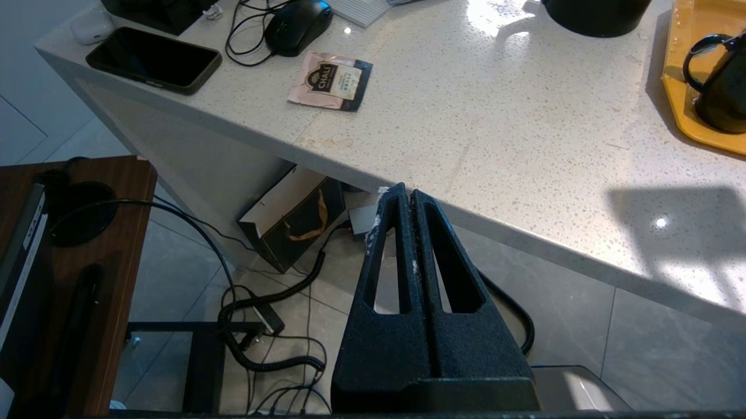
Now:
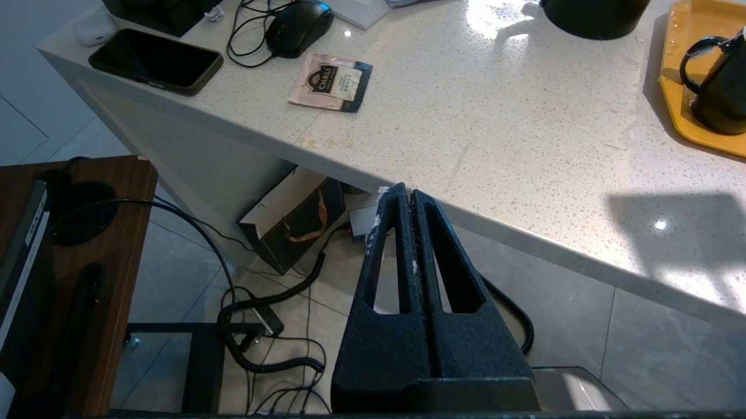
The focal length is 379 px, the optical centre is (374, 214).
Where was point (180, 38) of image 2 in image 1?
[179, 37]
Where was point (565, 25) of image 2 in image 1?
[567, 22]
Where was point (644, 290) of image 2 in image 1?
[646, 290]
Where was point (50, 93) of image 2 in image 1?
[49, 91]
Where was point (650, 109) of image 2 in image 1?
[653, 108]
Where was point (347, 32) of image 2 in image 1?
[347, 30]
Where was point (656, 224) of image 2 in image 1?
[659, 224]
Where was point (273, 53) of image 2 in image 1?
[272, 52]
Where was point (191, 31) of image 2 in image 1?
[189, 29]
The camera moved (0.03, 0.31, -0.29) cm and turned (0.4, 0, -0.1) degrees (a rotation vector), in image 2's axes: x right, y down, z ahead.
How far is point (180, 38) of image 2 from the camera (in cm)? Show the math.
In image 1: (179, 37)
Lens distortion: small
With the camera's turn undone = (179, 37) rotated by (-0.4, 0, 0.1) degrees = (180, 40)
Parallax in y = 40 - 38 = 2 px, too small to triangulate
Depth ≈ 53.0 cm
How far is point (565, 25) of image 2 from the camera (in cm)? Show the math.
In image 1: (567, 22)
Lens distortion: small
With the camera's turn undone = (567, 22) rotated by (-0.4, 0, 0.1) degrees = (567, 26)
Parallax in x = 567 - 565 = 2 px, too small to triangulate
Depth ≈ 53.6 cm
